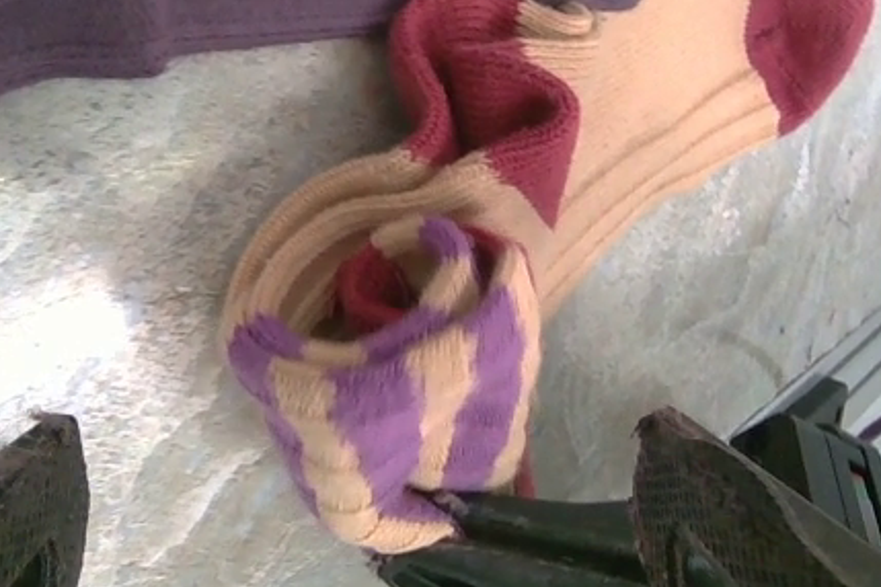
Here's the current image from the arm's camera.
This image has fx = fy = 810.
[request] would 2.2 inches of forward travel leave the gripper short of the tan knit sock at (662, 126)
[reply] yes
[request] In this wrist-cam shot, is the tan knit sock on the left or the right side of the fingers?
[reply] right
